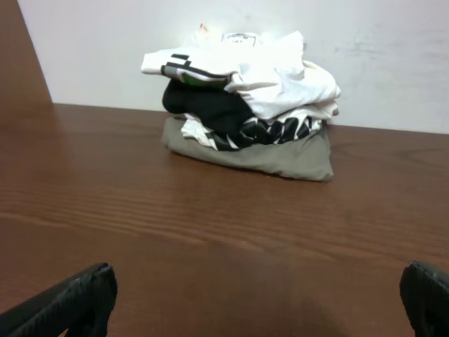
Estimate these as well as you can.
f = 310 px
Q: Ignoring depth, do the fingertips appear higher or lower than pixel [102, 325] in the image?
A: higher
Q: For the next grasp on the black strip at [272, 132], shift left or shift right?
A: right
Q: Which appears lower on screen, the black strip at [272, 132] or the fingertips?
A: the fingertips
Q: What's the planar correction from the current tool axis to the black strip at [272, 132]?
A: right: 1.7 centimetres / down: 6.8 centimetres
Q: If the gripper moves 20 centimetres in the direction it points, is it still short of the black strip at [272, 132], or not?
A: yes
